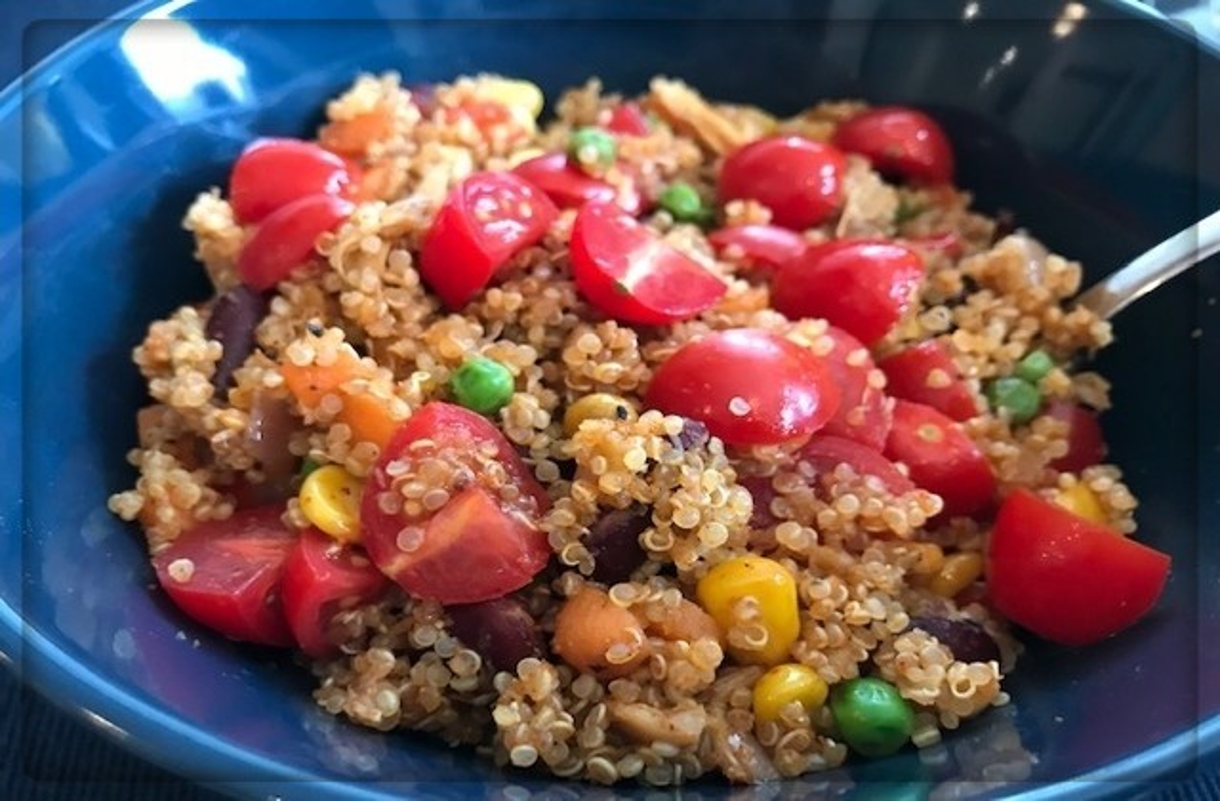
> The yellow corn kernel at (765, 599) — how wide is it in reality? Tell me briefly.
The physical width of the yellow corn kernel at (765, 599) comes out to 1 cm.
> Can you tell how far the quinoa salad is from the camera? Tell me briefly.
In camera coordinates, the quinoa salad has a depth of 23 cm.
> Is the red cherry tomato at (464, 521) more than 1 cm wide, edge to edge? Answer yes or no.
yes
